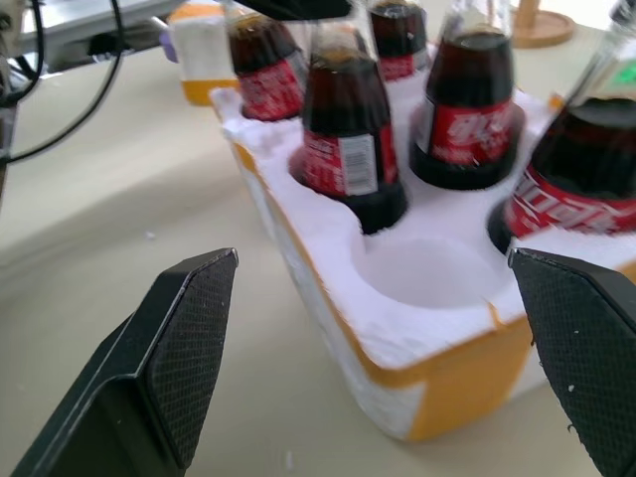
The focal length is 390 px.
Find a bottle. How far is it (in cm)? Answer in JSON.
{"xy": [462, 151], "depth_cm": 21.0}
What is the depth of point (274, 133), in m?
0.229
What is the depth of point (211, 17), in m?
0.427
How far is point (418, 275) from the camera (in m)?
0.183
